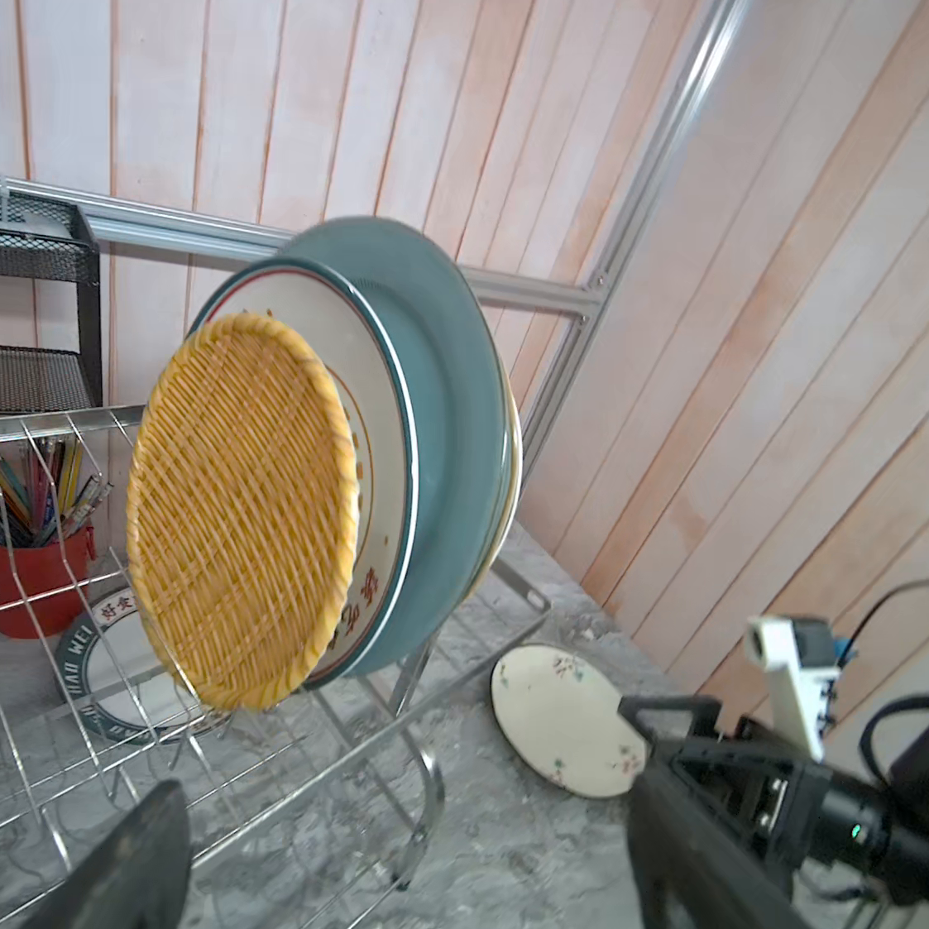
Input: Would the gripper still be short of the blue-grey plate located at (414, 289) after advancing 30 centimeters in the direction it points?
Output: no
Input: Would the gripper have to move left or right to meet the yellow woven disc located at (243, 467)?
Output: left
Input: Are the gripper and the blue-grey plate located at (414, 289) aligned to within 3 centimeters?
Output: no
